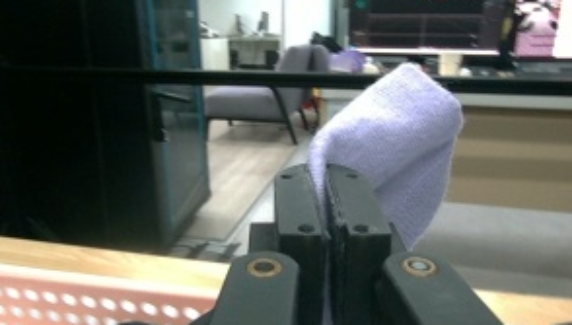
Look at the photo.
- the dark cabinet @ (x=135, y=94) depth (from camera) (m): 1.4
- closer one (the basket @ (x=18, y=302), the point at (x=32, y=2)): basket @ (x=18, y=302)
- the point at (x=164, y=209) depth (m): 1.6
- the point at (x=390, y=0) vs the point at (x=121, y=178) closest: point at (x=121, y=178)
